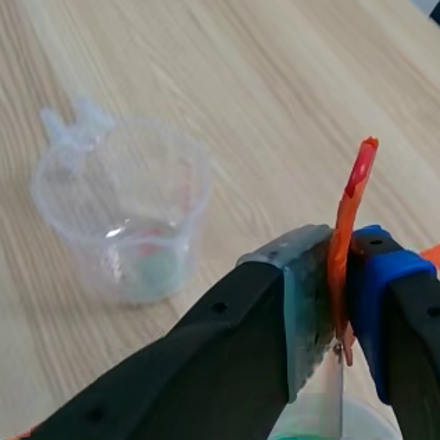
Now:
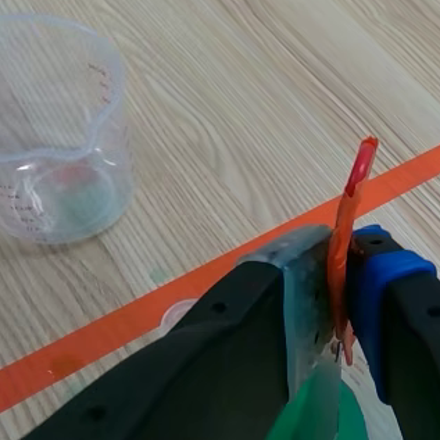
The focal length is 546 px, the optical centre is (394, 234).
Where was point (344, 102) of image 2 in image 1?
[376, 192]
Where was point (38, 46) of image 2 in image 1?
[141, 144]
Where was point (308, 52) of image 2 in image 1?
[348, 145]
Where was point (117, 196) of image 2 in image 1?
[188, 268]
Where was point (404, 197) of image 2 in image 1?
hidden
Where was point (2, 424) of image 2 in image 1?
out of view
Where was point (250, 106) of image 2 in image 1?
[297, 191]
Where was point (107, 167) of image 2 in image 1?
[189, 248]
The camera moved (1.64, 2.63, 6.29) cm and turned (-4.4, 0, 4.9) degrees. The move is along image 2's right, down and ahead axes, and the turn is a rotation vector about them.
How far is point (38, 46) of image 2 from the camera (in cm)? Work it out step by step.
In image 1: (141, 144)
Lens distortion: too large to triangulate
Depth by eye ≈ 27.0 cm
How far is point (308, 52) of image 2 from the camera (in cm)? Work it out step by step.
In image 1: (348, 145)
Lens distortion: small
Corrected for the turn = (348, 145) rotated by (4.4, 0, -4.9) degrees = (338, 106)
Shift in y = 106 - 52 = 54 px
Pixels from centre = 106 - 234 = -128 px
Depth = (focal length × move down - pixels from centre × move ahead) / shift = (546 × 2.63 - (-128) × 6.29) / 54 = (1435.98 - (-805.12)) / 54 = 2241.1 / 54 = 41.5 cm
